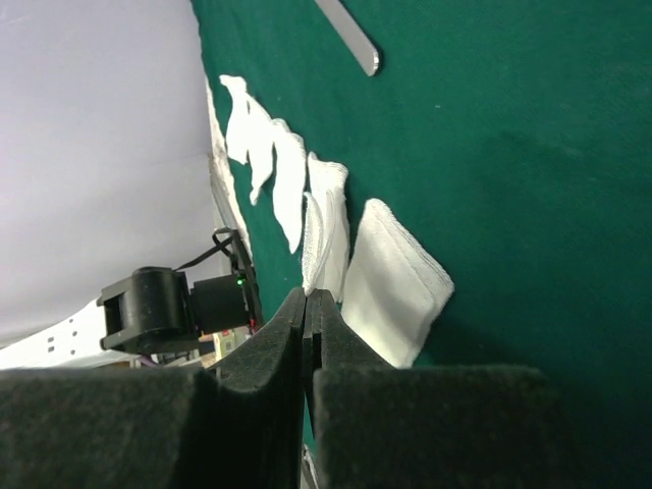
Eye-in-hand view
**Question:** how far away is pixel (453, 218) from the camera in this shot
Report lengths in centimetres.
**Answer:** 10.9

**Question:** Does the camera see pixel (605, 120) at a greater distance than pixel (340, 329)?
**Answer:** No.

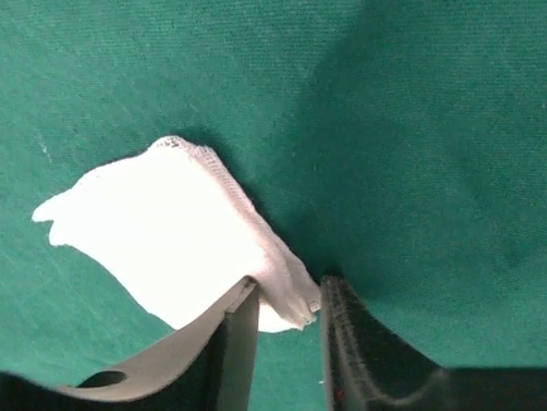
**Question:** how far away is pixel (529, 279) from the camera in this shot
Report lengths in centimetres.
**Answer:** 11.7

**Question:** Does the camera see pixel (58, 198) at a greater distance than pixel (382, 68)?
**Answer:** Yes.

